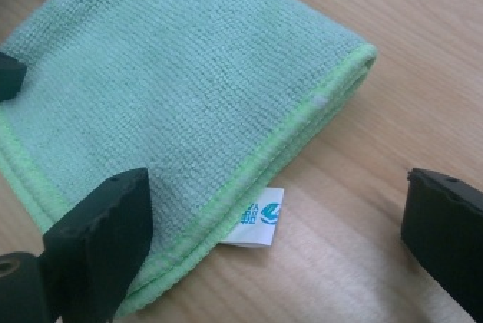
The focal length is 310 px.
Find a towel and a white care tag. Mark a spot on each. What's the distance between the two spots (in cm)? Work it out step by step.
Towel: at (188, 86), depth ≈ 10.0 cm
White care tag: at (251, 236), depth ≈ 9.5 cm
Gap in the image plane ≈ 5.1 cm
Depth gap = 10.0 - 9.5 = 0.5 cm
Distance = √(gap in the image plane² + depth gap²) = √(5.1² + 0.5²) = 5.1 cm
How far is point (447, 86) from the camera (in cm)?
13.0
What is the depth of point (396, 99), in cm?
12.7
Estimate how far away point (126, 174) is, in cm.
8.3
